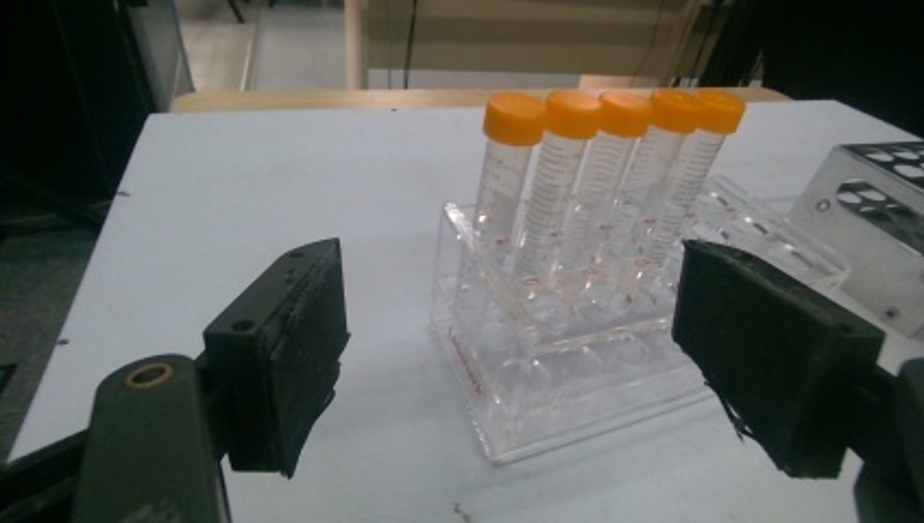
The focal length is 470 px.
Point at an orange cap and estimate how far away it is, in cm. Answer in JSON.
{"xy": [515, 114], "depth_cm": 15.4}
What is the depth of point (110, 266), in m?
0.244
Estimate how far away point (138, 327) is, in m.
0.216
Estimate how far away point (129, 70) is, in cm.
115.9
